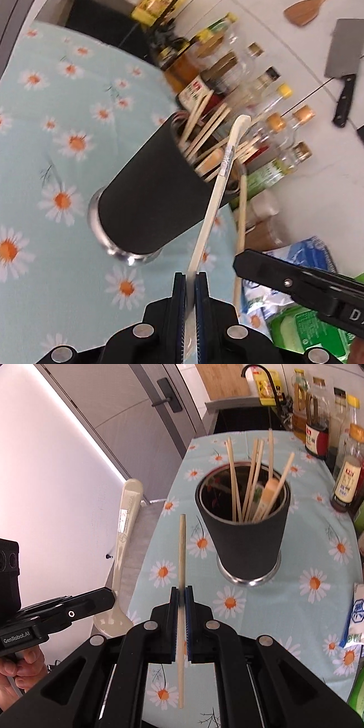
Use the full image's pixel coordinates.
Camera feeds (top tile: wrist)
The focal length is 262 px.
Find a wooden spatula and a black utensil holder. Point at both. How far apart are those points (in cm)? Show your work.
Wooden spatula: at (310, 5), depth ≈ 47.5 cm
Black utensil holder: at (148, 202), depth ≈ 25.8 cm
Offset in the image plane ≈ 65.1 cm
Depth offset = 47.5 − 25.8 = 21.7 cm
Total distance = √(offset in the image plane² + depth offset²) = √(65.1² + 21.7²) = 68.6 cm
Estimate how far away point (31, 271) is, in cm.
23.2
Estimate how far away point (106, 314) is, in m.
0.270
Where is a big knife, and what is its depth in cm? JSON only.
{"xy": [343, 60], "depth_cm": 42.4}
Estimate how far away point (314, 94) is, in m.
0.493
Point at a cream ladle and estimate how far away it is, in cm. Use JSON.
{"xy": [218, 186], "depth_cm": 15.3}
